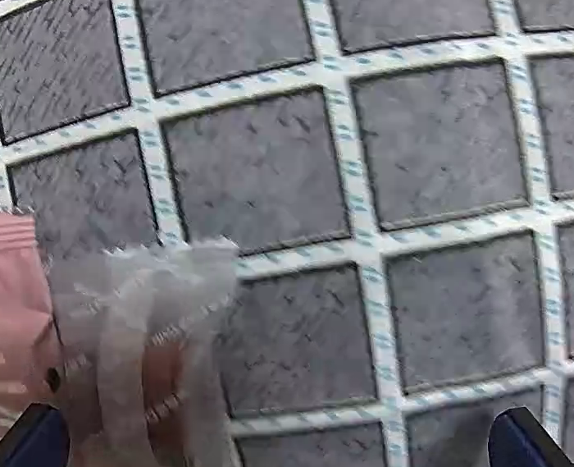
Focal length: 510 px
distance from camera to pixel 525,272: 0.143 m
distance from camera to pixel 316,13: 0.135 m
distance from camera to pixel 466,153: 0.139 m
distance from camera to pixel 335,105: 0.140 m
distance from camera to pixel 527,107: 0.135 m
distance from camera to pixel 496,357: 0.148 m
